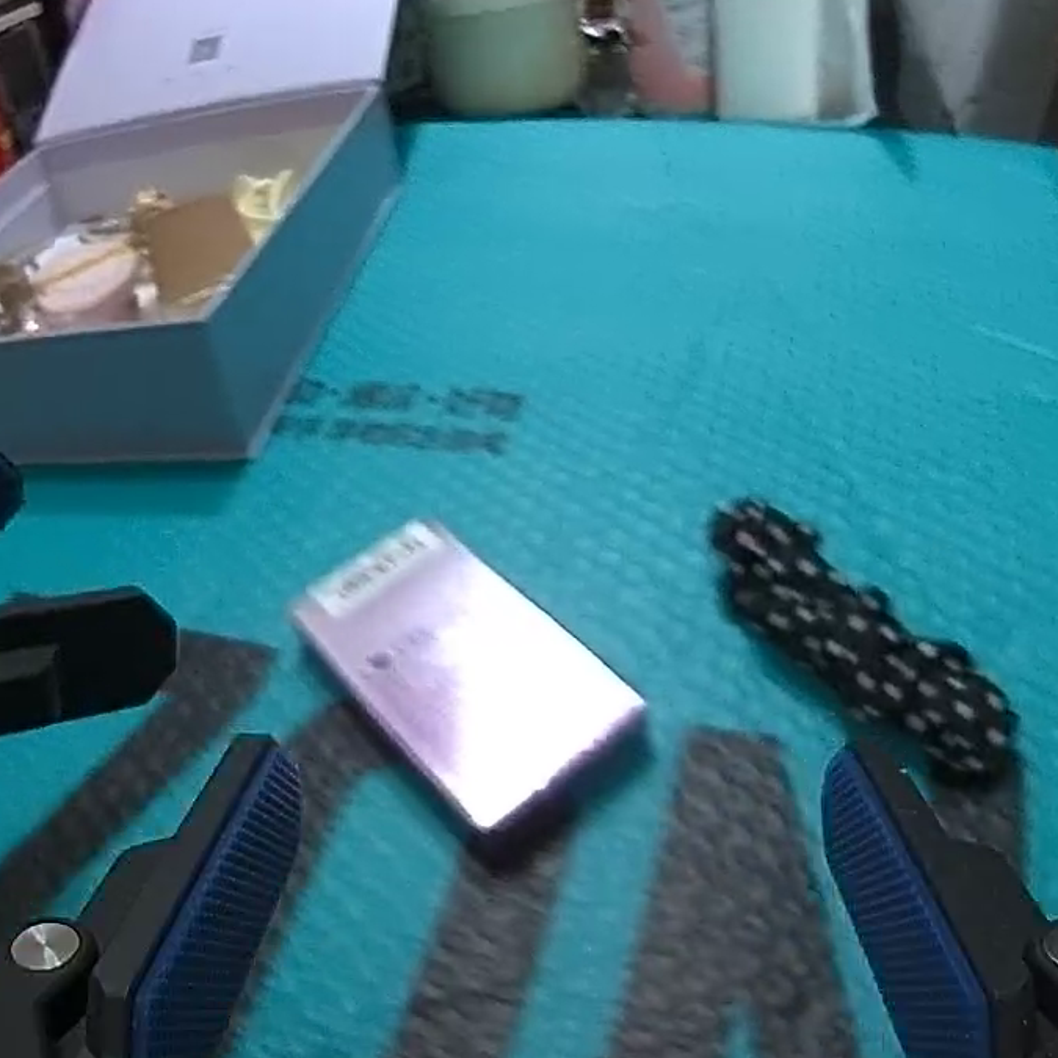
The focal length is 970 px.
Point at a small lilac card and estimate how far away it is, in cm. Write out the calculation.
Pixel: (489, 698)
Edges: (388, 736), (531, 601)
Apparent size = sqrt((531 - 388)**2 + (736 - 601)**2) = 197 px
Actual size ~ 5.0 cm
Depth = focal length * actual size / apparent size = 970 * 5.0 / 197 = 24.6 cm
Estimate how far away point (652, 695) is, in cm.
24.0
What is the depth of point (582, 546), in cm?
28.1
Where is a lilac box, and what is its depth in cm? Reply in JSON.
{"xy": [229, 47], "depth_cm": 47.1}
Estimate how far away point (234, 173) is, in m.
0.486
